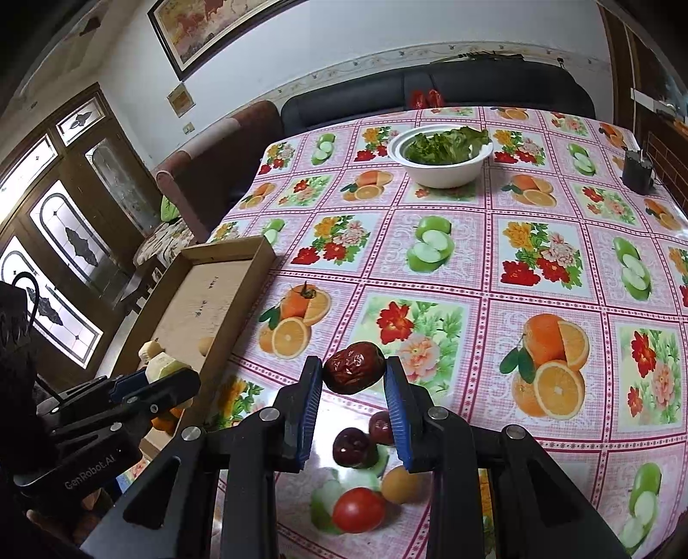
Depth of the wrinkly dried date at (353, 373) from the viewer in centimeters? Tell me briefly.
It's 11.6cm away.
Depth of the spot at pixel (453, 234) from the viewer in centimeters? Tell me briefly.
It's 27.2cm away.
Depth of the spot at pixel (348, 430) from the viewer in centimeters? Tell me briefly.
It's 16.8cm away.
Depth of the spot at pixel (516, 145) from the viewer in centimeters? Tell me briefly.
It's 32.9cm away.
